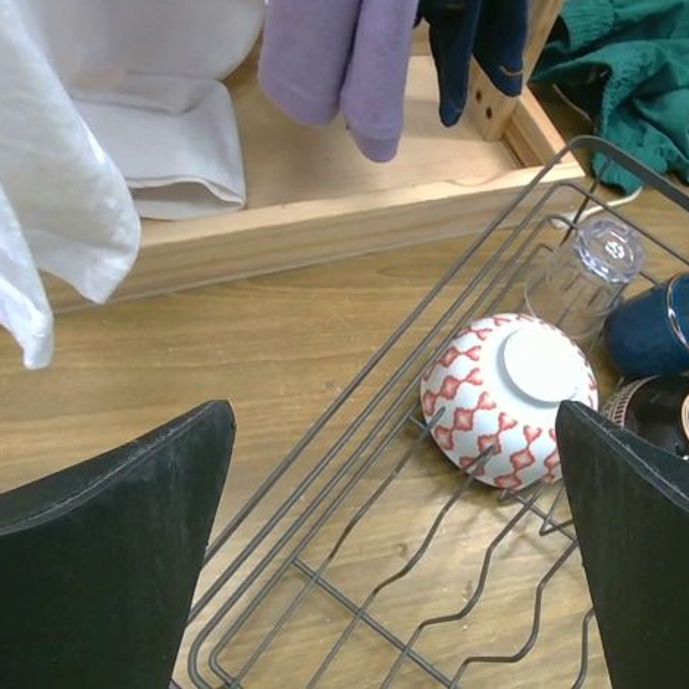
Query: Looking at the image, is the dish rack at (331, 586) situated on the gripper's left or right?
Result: left
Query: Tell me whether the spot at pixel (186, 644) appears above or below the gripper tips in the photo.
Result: below
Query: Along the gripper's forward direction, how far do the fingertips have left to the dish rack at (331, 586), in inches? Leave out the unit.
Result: 0.7
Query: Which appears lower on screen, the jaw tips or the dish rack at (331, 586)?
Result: the dish rack at (331, 586)
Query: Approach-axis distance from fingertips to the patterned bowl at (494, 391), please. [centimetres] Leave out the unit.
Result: 10.7
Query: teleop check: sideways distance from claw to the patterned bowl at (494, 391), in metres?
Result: right by 0.049
